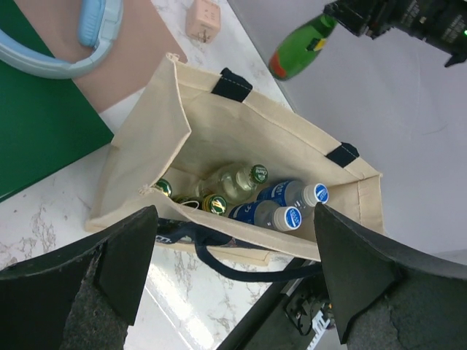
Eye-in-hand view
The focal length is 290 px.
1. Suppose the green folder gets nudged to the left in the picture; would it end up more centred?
No
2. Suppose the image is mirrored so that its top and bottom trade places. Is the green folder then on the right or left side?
Left
